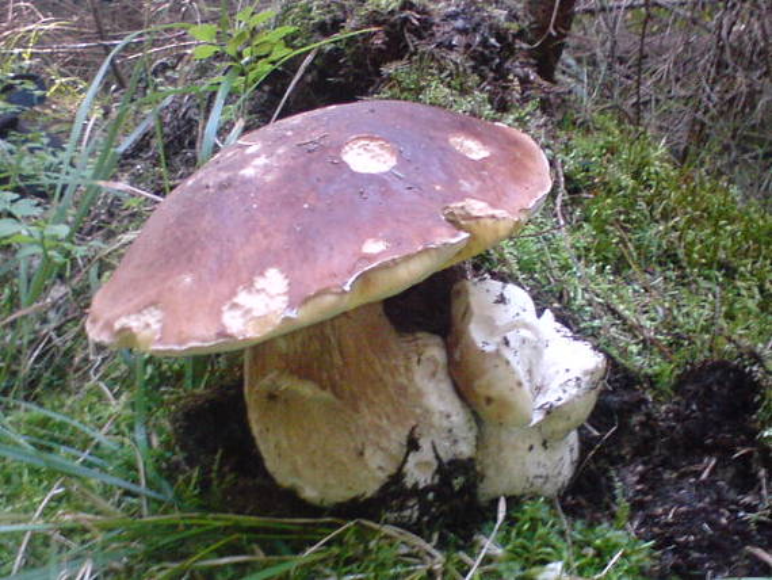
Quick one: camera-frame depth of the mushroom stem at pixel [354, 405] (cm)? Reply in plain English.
In this image, the depth of the mushroom stem at pixel [354, 405] is roughly 42 cm.

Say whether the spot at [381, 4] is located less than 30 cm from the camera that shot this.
no

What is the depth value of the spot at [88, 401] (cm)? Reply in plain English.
Along the camera's viewing axis, the spot at [88, 401] is 53 cm out.

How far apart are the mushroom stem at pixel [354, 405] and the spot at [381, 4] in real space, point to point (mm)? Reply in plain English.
Between the mushroom stem at pixel [354, 405] and the spot at [381, 4], the distance is 293 mm.

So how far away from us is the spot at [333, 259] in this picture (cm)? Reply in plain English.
Measured from the camera, the spot at [333, 259] is 35 cm away.

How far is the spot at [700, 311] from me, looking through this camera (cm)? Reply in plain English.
The distance from the camera to the spot at [700, 311] is 51 cm.

